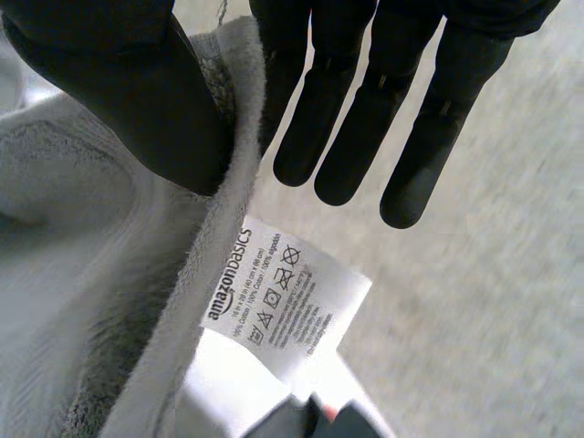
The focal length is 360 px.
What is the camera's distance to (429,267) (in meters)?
0.59

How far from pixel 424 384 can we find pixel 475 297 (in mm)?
169

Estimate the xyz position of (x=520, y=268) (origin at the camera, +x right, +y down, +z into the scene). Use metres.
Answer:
(0.347, 0.079, 0.534)

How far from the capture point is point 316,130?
0.13 metres

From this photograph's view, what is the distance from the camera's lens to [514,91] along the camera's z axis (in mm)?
546

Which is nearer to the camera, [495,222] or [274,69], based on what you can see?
[274,69]

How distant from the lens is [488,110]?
1.837 ft

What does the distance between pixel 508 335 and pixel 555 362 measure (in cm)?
6.5

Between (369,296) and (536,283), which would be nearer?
(536,283)

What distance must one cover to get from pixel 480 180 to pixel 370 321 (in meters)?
0.30

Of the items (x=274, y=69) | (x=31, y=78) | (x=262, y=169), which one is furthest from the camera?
(x=262, y=169)

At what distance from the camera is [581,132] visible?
50.8 centimetres

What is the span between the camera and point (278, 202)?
713 millimetres

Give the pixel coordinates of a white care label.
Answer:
[287, 296]

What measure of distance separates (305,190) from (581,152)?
42.9 centimetres

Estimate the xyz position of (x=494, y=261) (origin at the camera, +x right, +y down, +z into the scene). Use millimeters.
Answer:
(316, 70, 549)

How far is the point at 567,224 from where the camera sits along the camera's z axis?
1.678ft

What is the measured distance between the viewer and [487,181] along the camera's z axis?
1.827ft
